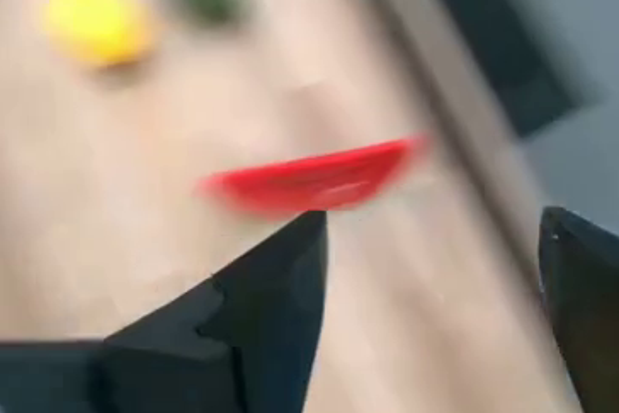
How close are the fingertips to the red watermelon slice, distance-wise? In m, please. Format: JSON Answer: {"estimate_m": 0.284}
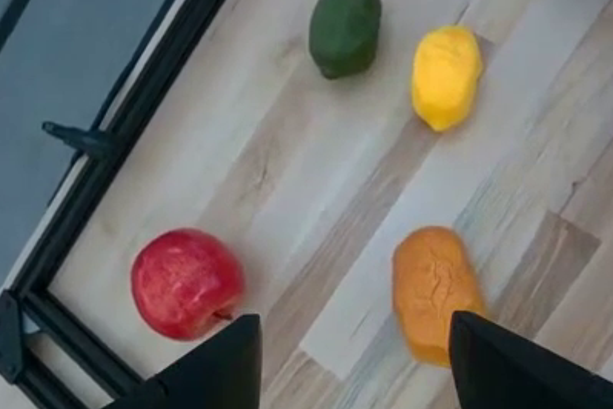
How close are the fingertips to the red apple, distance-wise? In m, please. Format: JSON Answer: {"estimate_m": 0.253}
